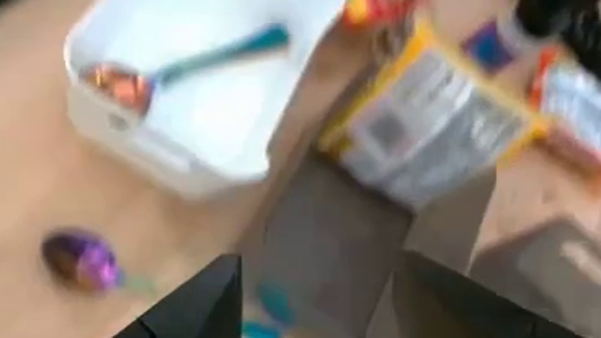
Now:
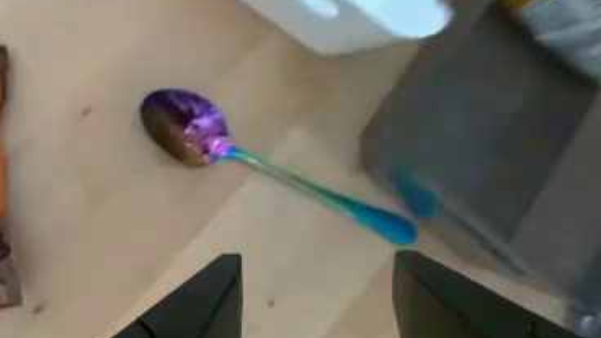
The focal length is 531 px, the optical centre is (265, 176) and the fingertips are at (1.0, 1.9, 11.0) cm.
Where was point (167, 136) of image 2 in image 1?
[66, 268]
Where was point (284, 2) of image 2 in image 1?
[156, 165]
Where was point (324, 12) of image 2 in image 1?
[180, 169]
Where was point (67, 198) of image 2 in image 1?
out of view
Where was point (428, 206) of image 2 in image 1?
[290, 316]
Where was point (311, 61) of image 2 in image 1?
[180, 206]
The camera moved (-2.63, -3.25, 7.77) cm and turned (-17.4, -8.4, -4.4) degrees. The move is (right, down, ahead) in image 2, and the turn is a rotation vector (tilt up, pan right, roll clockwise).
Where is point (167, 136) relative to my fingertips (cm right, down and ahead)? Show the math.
Match in image 1: (66, 268)
Lens distortion: small
Corrected for the turn = (66, 268) rotated by (17.4, 8.4, 4.4) degrees = (151, 93)
Shift in y = 93 - 136 = -43 px
Pixels from centre = 93 - 176 = -83 px
Depth = (focal length * move down - pixels from centre * move ahead) / shift = (531 * (-3.25) - (-83) * 7.77) / (-43) = (-1725.75 - (-644.91)) / (-43) = -1080.84 / (-43) = 25.1 cm
Right of the camera = (x - centre x) * depth / focal length = (167 - 265) * 25.1 / 531 = -4.6 cm
Down from the camera = (y - centre y) * depth / focal length = (136 - 176) * 25.1 / 531 = -1.9 cm
Offset = (right, down, depth) - fingertips = (-4.6, -1.9, 25.1) - (1.0, 1.9, 11.0) = (-5.6, -3.8, 14.1) cm
If I closed now, would that point be between the fingertips? no
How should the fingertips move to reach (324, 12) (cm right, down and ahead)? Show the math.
Match in image 1: (180, 169)
Lens distortion: small
Corrected for the turn = (180, 169) rotated by (17.4, 8.4, 4.4) degrees = (264, -1)
Shift in x = 264 - 324 = -60 px
Pixels from centre = 264 - 265 = -1 px
Depth = (focal length * move right - pixels from centre * move ahead) / shift = (531 * (-2.63) - (-1) * 7.77) / (-60) = (-1396.53 - (-7.77)) / (-60) = -1388.76 / (-60) = 23.1 cm
Right of the camera = (x - centre x) * depth / focal length = (324 - 265) * 23.1 / 531 = 2.6 cm
Down from the camera = (y - centre y) * depth / focal length = (12 - 176) * 23.1 / 531 = -7.1 cm
Offset = (right, down, depth) - fingertips = (2.6, -7.1, 23.1) - (1.0, 1.9, 11.0) = (1.6, -9.0, 12.1) cm
If I closed now, would that point be between the fingertips? no
